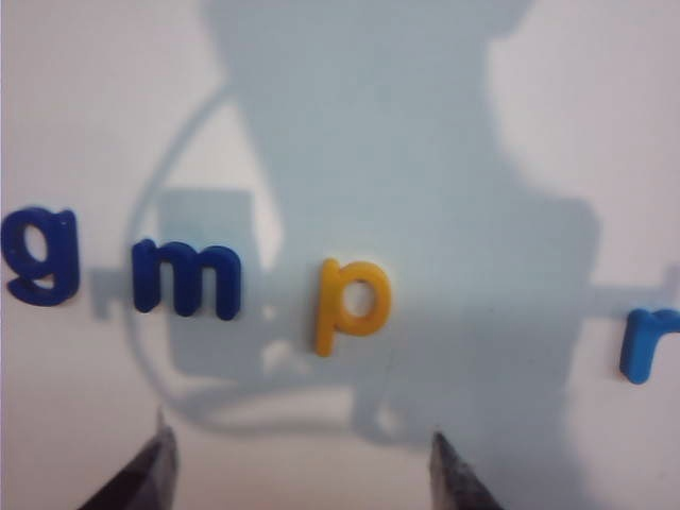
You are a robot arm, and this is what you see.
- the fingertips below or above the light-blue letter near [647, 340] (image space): Below.
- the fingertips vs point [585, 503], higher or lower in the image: Higher.
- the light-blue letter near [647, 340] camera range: 14.8 cm.
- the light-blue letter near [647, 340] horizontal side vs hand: Right.
